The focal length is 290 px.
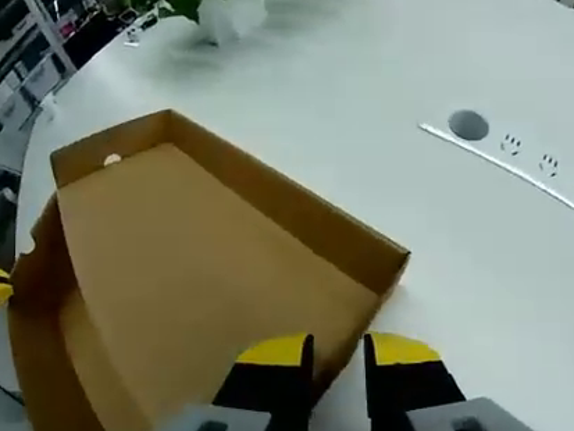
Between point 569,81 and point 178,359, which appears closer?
point 178,359

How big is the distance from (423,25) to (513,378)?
44.8 centimetres

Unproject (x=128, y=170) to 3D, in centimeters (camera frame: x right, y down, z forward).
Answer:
(-16.6, -4.4, 27.0)

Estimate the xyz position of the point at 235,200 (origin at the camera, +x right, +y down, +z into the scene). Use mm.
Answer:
(-43, -12, 240)

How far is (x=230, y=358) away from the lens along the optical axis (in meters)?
0.141

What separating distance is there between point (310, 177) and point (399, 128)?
95 mm

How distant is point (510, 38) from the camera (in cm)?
27.3

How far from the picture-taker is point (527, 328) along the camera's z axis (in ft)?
0.444

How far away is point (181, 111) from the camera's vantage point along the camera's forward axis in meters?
0.389

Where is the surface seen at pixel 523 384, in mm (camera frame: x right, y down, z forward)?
(145, 114, 119)

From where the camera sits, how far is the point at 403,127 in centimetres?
24.9

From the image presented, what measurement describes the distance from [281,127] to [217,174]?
88 millimetres

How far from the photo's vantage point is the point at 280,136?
0.958ft

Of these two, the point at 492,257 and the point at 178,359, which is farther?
the point at 492,257

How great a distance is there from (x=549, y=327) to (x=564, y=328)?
0.014m

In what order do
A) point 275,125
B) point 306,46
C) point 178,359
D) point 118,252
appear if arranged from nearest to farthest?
point 178,359
point 118,252
point 275,125
point 306,46

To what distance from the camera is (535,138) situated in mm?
195

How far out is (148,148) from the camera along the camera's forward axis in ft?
1.000

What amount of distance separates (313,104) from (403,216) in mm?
165

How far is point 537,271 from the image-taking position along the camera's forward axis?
0.488 ft

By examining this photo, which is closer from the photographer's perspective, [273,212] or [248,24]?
[273,212]

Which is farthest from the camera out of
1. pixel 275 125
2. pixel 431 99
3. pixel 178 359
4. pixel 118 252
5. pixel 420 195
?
pixel 275 125

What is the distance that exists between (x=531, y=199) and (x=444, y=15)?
0.353 meters
